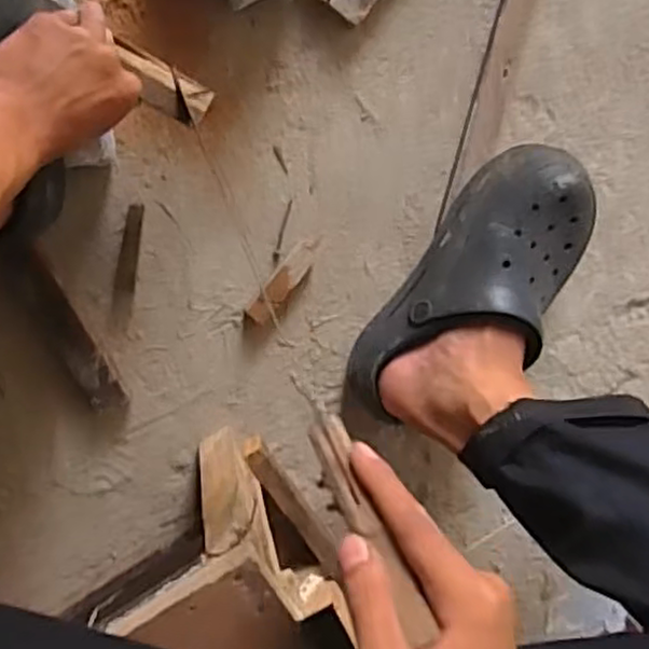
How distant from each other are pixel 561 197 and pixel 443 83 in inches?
5.74

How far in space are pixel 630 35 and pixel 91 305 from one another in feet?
1.775

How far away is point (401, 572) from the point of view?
35.9cm

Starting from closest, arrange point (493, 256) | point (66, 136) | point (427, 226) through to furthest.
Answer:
point (66, 136) → point (493, 256) → point (427, 226)

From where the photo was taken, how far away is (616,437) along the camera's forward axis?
54.3cm

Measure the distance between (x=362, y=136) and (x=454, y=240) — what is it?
123mm

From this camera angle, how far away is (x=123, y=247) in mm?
615

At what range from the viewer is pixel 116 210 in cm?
61.6

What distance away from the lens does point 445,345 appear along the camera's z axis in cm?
60.1

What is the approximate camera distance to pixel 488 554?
0.748 meters

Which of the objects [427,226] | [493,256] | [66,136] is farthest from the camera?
[427,226]

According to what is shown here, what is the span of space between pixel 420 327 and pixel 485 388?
0.074 m

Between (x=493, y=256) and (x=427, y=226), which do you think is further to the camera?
(x=427, y=226)

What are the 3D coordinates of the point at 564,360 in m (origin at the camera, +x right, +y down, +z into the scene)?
(0.227, 0.031, 0.725)

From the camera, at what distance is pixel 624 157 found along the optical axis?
68.7cm

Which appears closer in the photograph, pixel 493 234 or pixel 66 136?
pixel 66 136

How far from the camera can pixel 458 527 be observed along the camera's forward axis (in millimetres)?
747

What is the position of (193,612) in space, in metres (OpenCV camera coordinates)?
(-0.083, 0.178, 0.474)

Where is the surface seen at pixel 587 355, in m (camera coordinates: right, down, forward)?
(0.248, 0.026, 0.726)

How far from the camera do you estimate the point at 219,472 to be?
0.599 m

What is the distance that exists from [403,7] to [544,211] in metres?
0.215

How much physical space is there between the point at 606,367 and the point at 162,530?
45.0 cm

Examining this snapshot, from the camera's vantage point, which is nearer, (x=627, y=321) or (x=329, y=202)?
(x=329, y=202)
